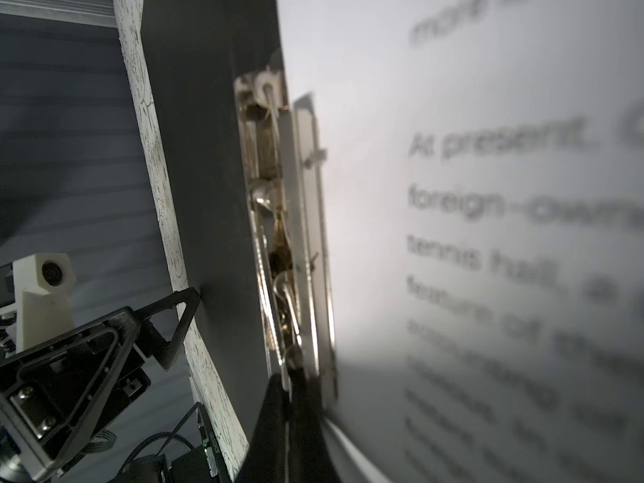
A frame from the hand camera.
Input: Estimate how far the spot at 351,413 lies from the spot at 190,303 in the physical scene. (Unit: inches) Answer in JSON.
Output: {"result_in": 8.7}
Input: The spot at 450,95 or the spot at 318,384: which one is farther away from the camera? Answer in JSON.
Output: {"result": "spot at 318,384"}
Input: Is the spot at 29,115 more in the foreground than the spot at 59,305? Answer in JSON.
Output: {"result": false}
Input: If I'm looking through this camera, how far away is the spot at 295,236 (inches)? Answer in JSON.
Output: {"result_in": 3.1}
